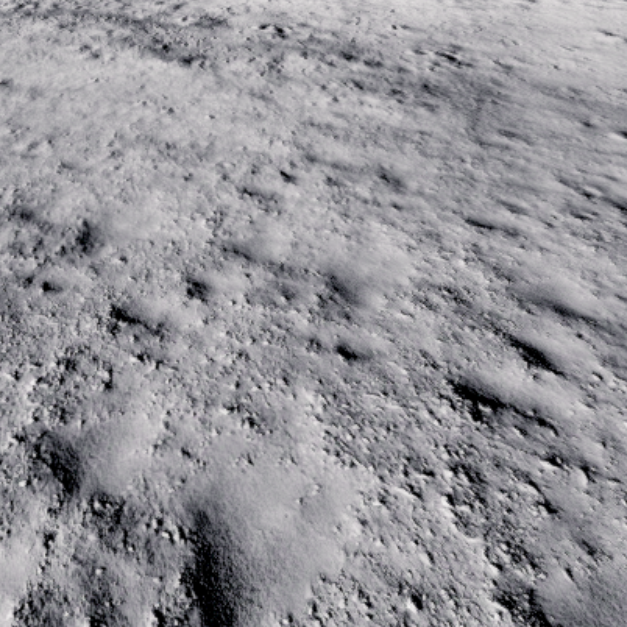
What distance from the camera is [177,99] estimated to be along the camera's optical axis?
13.7 meters

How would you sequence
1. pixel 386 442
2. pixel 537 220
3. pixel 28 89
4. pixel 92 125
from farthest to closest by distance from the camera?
pixel 28 89 > pixel 92 125 > pixel 537 220 > pixel 386 442

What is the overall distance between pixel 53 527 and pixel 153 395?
4.98 ft

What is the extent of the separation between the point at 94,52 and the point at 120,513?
19.4 meters

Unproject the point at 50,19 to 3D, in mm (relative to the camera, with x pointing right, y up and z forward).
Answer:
(-13305, 14913, 23123)

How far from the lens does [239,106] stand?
13.3 metres

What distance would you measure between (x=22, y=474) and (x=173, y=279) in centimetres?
329

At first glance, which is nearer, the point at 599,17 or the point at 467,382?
the point at 467,382

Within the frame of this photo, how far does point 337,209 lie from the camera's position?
875 cm

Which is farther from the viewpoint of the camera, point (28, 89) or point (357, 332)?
point (28, 89)

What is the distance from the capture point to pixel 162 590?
3.47 metres

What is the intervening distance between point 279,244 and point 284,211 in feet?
3.81

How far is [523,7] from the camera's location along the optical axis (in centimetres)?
2591

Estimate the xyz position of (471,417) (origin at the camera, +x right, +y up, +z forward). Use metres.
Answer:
(1.47, -0.97, 5.01)

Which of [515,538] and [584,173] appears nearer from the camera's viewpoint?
[515,538]

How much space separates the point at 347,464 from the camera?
4445 mm

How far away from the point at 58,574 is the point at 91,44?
21226 millimetres

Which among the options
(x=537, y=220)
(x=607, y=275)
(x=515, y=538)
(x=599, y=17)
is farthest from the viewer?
(x=599, y=17)

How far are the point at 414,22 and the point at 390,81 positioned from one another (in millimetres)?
9762

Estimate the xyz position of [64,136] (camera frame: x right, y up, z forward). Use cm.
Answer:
(-613, 437, 1143)

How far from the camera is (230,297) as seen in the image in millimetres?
6484

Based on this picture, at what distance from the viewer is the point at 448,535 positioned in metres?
3.99

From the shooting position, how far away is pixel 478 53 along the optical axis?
60.6 feet
